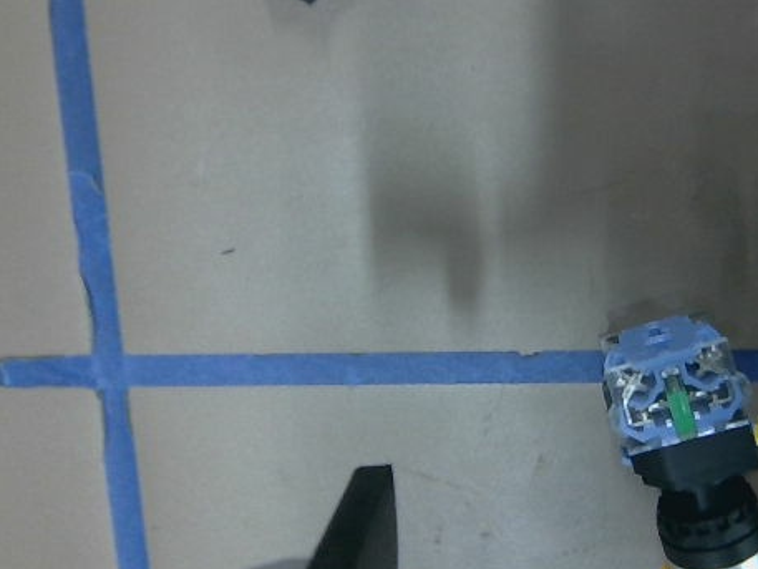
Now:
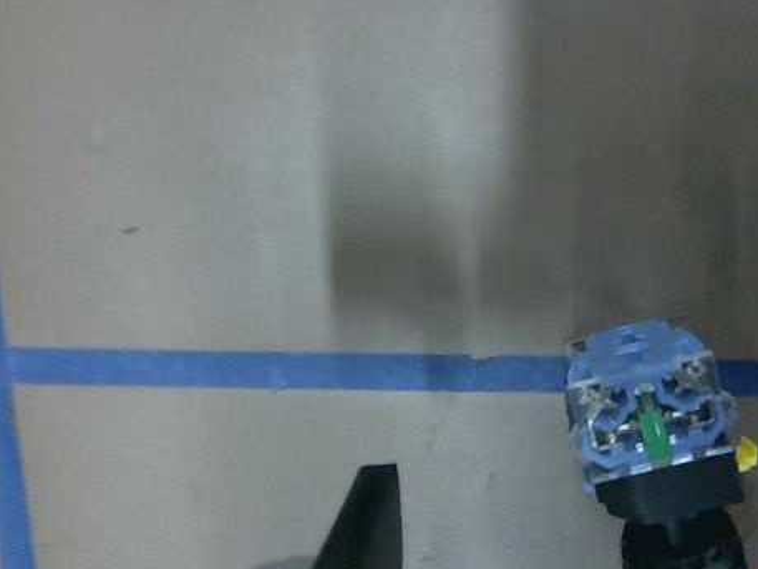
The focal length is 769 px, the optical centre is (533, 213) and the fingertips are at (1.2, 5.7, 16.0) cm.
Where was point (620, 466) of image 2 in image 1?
[652, 439]
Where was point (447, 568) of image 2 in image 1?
[503, 542]
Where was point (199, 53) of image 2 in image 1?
[285, 101]
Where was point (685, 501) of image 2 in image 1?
[711, 469]
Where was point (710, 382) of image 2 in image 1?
[727, 364]
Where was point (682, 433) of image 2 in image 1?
[705, 410]
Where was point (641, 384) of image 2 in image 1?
[667, 367]
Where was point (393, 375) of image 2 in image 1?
[453, 370]
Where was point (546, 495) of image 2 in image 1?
[589, 473]
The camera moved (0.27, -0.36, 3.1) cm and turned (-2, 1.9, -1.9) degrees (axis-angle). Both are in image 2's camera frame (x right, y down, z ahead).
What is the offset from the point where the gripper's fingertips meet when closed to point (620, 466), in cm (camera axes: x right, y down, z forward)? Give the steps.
Match in image 1: (652, 439)
Lens distortion: small
With the camera's turn undone = (652, 439) rotated by (2, -1.9, 1.9) degrees = (618, 413)
Disparity in y = 413 − 466 = -53 px
Pixels from centre = 413 − 213 = 200 px
Depth = (focal length × move down − pixels from centre × move ahead) ÷ disparity = (769 × (-0.36) − 200 × 3.1) ÷ (-53) = (-276.84 − 620) ÷ (-53) = -896.84 ÷ (-53) = 16.9 cm
Right of the camera = (x − centre x) × depth ÷ focal length = (620 − 533) × 16.9 ÷ 769 = 1.9 cm
Down from the camera = (y − centre y) × depth ÷ focal length = (466 − 213) × 16.9 ÷ 769 = 5.6 cm
Offset = (right, down, depth) − fingertips = (1.9, 5.6, 16.9) − (1.2, 5.7, 16.0) = (0.7, -0.1, 0.9) cm
Between the fingers? maybe
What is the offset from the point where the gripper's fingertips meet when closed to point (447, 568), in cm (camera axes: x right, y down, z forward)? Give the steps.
Match in image 1: (503, 542)
Lens distortion: small
With the camera's turn undone = (503, 542) rotated by (2, -1.9, 1.9) degrees = (468, 510)
Disparity in y = 510 − 568 = -58 px
Pixels from centre = 510 − 213 = 297 px
Depth = (focal length × move down − pixels from centre × move ahead) ÷ disparity = (769 × (-0.36) − 297 × 3.1) ÷ (-58) = (-276.84 − 920.7) ÷ (-58) = -1197.54 ÷ (-58) = 20.6 cm
Right of the camera = (x − centre x) × depth ÷ focal length = (447 − 533) × 20.6 ÷ 769 = -2.3 cm
Down from the camera = (y − centre y) × depth ÷ focal length = (568 − 213) × 20.6 ÷ 769 = 9.5 cm
Offset = (right, down, depth) − fingertips = (-2.3, 9.5, 20.6) − (1.2, 5.7, 16.0) = (-3.5, 3.8, 4.6) cm
Between the fingers? no
